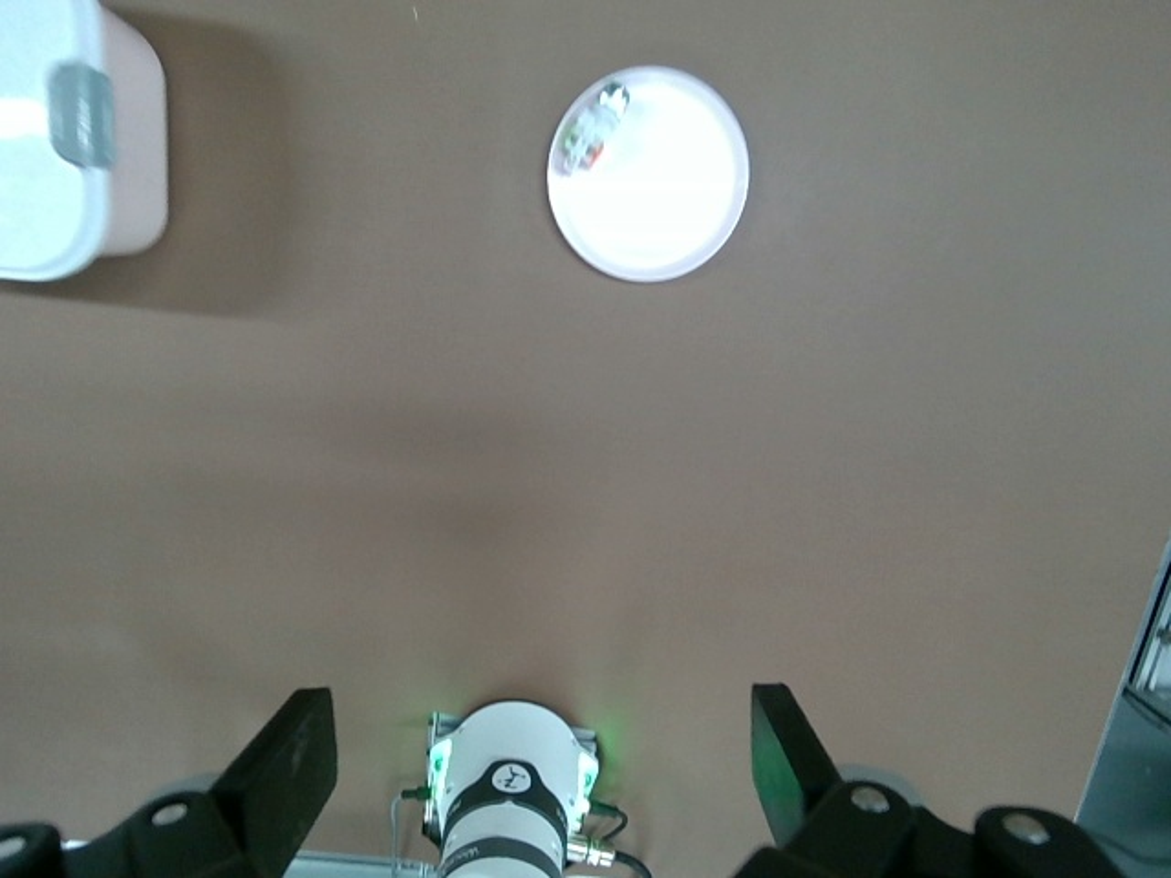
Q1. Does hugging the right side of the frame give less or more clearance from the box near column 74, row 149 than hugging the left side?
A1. more

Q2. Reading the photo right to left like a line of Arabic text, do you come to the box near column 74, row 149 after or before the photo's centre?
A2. after

